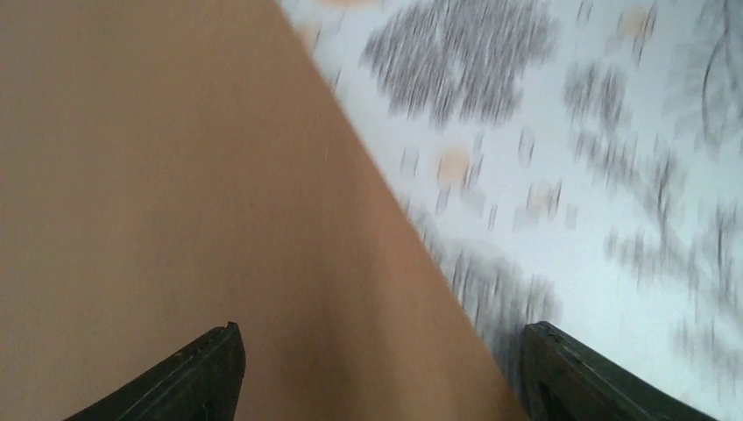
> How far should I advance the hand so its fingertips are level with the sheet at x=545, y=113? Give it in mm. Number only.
41
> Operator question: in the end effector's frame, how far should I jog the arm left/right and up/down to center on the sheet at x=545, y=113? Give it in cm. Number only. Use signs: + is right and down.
[4.8, -5.0]
